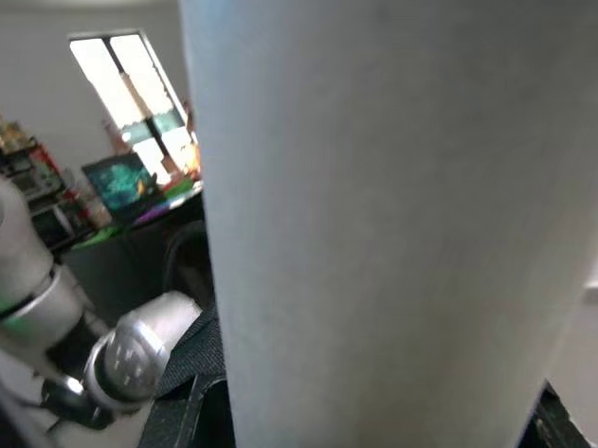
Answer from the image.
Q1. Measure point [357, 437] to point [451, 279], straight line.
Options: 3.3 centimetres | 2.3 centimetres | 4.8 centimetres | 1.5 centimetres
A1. 3.3 centimetres

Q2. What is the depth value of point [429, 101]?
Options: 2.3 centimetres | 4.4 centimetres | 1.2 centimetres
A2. 4.4 centimetres

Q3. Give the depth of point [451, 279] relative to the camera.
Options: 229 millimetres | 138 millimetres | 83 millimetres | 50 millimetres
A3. 50 millimetres

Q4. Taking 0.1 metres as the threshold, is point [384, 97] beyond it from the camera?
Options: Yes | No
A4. No

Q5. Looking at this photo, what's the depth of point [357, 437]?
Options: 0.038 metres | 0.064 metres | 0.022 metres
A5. 0.064 metres

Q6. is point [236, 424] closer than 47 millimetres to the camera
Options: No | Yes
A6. No

